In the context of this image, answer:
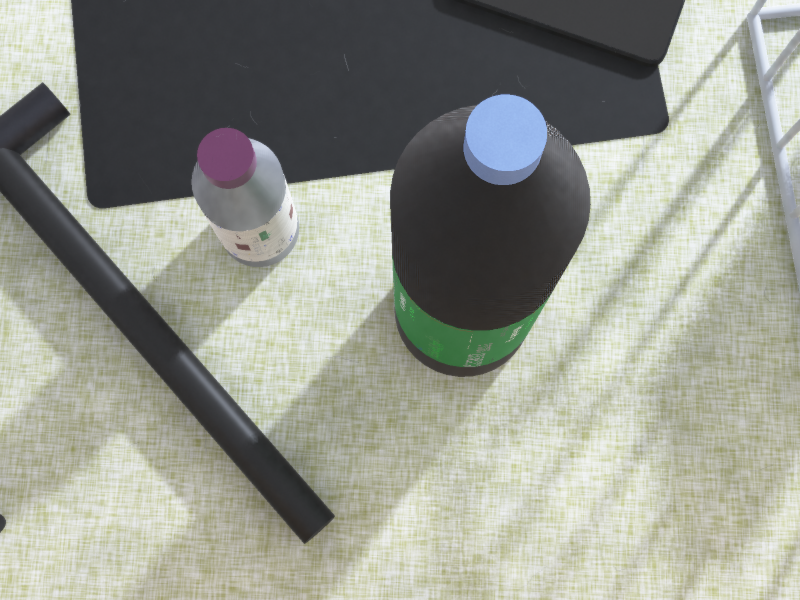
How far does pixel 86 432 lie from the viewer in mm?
690

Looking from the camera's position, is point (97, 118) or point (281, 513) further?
point (97, 118)

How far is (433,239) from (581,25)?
342 millimetres

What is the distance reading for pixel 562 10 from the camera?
2.431 ft

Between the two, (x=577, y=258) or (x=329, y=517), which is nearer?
(x=329, y=517)

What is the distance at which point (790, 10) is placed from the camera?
0.74m

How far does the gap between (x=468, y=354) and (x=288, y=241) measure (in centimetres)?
15.2

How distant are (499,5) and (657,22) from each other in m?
0.11

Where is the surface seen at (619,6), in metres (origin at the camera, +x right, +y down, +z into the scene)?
(0.149, -0.199, 0.741)

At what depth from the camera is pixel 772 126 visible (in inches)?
28.47

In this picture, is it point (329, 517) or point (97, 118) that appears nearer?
point (329, 517)

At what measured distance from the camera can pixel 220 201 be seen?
1.981 ft

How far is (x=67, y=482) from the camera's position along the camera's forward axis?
0.68 m

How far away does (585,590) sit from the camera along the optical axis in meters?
0.67

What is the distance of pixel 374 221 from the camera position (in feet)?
2.36

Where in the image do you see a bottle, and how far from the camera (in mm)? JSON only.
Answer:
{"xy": [482, 232], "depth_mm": 440}

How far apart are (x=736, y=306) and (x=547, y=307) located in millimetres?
122

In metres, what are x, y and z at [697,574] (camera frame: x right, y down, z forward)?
(0.182, 0.168, 0.669)
